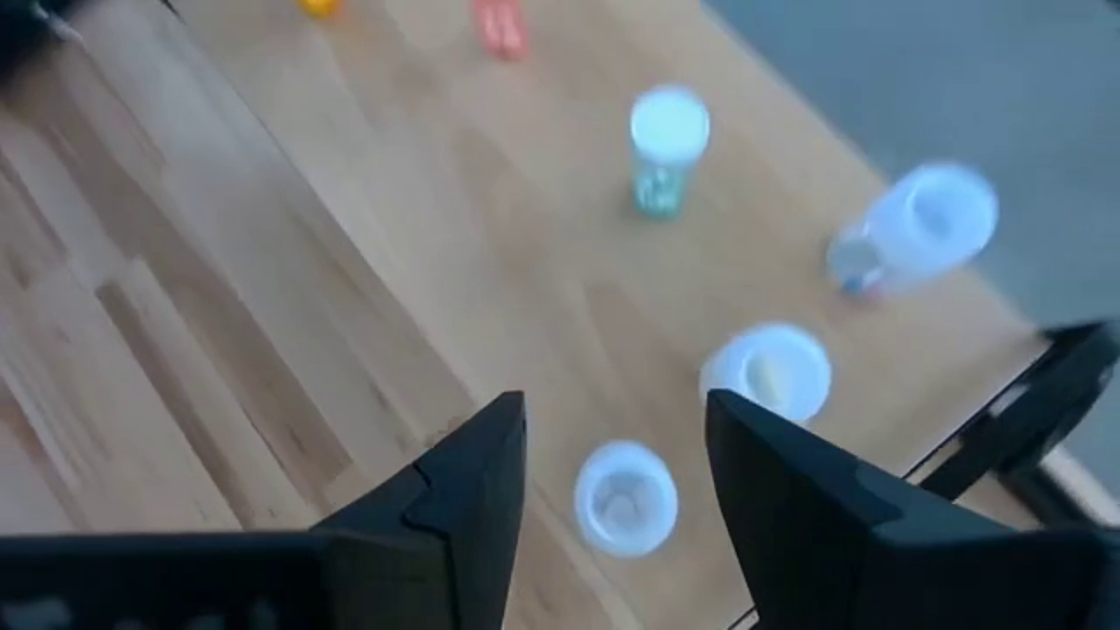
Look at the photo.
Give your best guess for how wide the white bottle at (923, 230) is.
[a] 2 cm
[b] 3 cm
[b] 3 cm
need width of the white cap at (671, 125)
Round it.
3 cm
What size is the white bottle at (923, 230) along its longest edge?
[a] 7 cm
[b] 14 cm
[a] 7 cm
